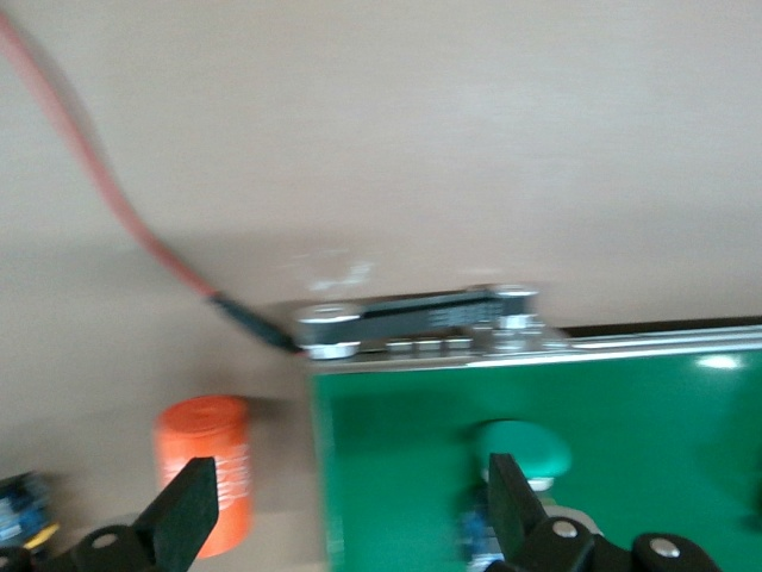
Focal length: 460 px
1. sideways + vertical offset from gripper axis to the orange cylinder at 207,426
88 mm left, then 21 mm down
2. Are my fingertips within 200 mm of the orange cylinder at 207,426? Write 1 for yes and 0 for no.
1
